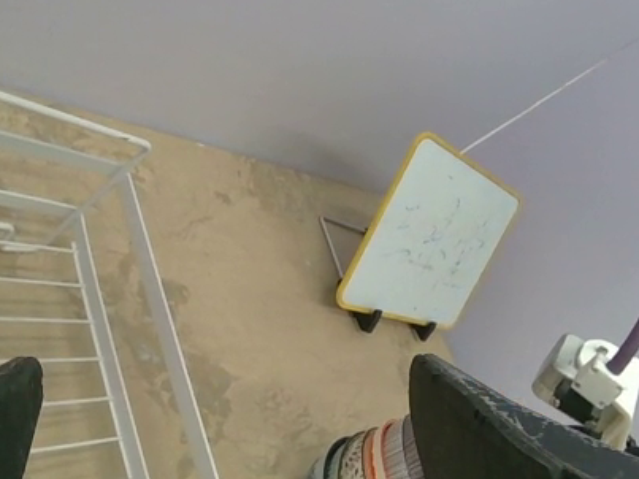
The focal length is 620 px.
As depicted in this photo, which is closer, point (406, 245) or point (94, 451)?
point (94, 451)

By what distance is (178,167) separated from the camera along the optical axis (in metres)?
0.624

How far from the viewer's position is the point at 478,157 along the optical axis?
38.58 inches

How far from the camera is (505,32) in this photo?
0.739 m

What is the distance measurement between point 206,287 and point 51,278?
6.40 inches

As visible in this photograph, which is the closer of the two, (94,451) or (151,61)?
(94,451)

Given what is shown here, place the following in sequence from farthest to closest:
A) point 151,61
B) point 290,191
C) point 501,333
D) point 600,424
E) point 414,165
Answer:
point 501,333 → point 290,191 → point 414,165 → point 151,61 → point 600,424

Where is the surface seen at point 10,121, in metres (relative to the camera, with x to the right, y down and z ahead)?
(-0.247, -0.095, 0.474)

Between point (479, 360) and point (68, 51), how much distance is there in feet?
2.326

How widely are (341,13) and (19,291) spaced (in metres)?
0.387

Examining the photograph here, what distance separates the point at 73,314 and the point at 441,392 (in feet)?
1.203

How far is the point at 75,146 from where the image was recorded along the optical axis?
520mm

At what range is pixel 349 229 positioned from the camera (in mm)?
867

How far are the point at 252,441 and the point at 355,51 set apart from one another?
40.5 centimetres

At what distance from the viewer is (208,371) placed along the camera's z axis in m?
0.511

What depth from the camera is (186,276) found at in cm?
55.0

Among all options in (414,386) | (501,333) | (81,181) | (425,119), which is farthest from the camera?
(501,333)

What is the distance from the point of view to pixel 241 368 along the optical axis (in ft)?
1.790

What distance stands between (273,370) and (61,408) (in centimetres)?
23.1

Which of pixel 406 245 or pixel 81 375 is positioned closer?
pixel 81 375

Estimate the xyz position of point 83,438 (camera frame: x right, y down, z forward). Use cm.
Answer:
(-15.6, 13.1, 38.8)

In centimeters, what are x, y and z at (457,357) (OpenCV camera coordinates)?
(20.9, 18.1, 96.1)

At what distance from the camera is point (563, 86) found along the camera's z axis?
0.923 metres
